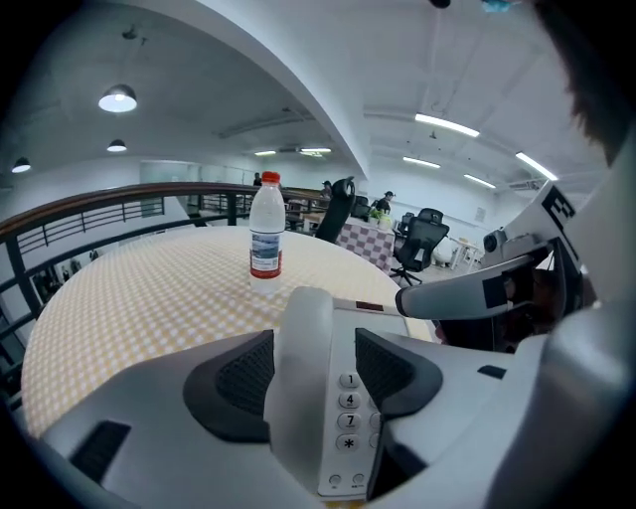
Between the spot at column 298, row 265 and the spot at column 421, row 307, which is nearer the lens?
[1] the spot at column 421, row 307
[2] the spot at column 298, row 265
1
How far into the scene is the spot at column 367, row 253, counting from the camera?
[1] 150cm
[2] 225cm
1
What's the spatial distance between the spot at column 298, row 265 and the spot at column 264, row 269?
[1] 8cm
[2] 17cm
2
